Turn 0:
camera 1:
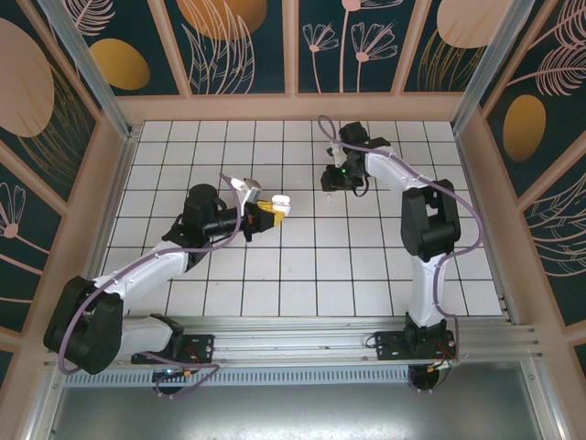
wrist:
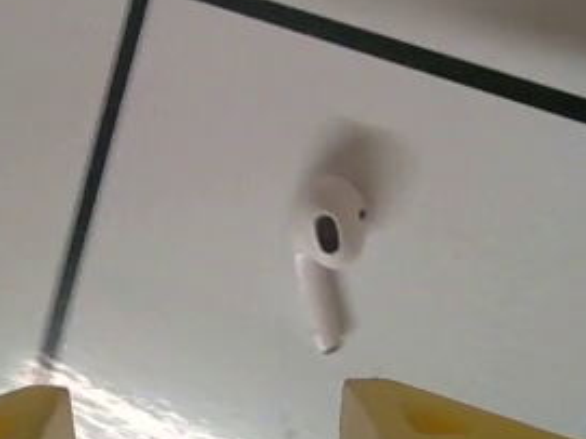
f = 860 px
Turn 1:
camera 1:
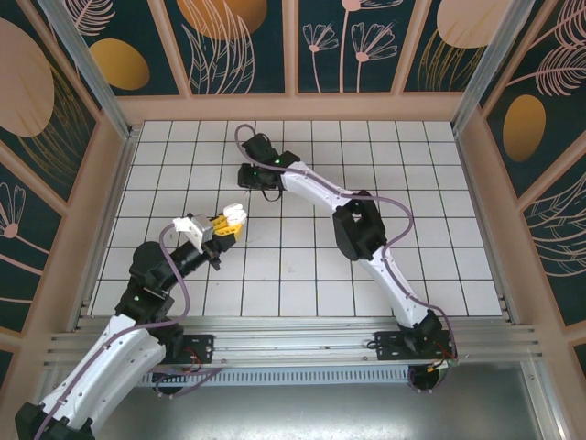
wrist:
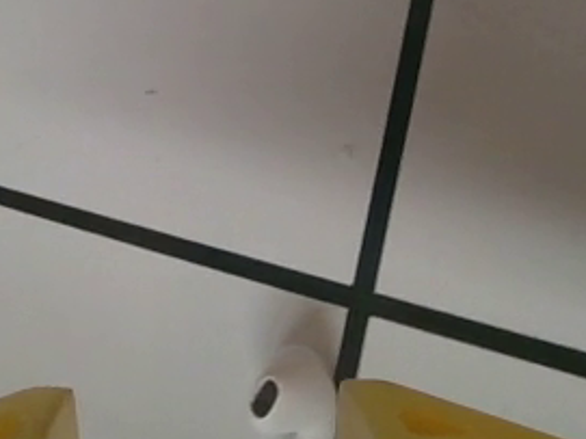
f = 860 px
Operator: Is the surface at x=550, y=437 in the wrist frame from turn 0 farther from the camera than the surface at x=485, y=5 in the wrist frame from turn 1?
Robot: no
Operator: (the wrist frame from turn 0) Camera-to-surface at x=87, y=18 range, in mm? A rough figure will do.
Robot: roughly 155 millimeters
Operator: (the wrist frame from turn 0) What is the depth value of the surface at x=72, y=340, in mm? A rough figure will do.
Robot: roughly 173 millimeters
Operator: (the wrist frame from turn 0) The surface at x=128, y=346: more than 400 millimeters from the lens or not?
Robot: no
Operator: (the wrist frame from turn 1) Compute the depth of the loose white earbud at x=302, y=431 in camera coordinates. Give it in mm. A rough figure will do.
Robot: roughly 152 millimeters
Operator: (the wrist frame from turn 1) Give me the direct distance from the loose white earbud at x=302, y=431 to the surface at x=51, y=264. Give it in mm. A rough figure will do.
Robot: roughly 58 millimeters
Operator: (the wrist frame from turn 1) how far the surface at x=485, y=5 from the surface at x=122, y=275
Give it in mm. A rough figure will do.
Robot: roughly 82 millimeters
